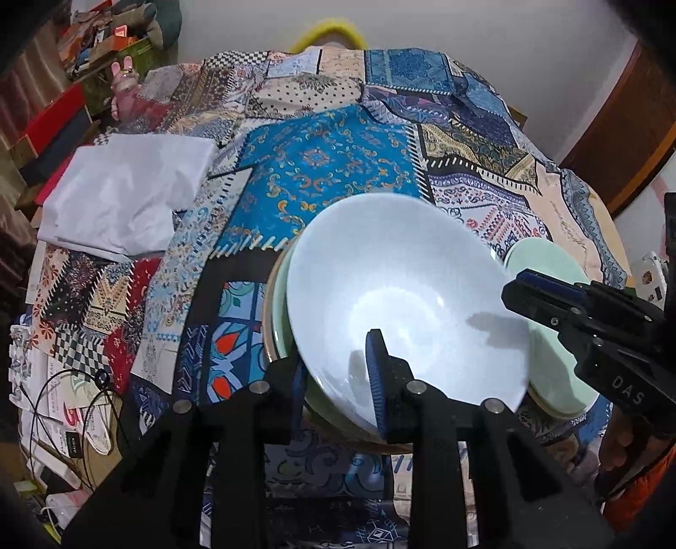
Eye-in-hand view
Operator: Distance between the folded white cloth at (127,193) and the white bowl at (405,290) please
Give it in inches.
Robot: 20.8in
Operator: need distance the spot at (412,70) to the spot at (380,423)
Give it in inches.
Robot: 32.6in
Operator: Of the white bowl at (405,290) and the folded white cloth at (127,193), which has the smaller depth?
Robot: The white bowl
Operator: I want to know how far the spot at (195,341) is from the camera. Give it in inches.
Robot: 6.7in
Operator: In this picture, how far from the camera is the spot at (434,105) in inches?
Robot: 16.1in
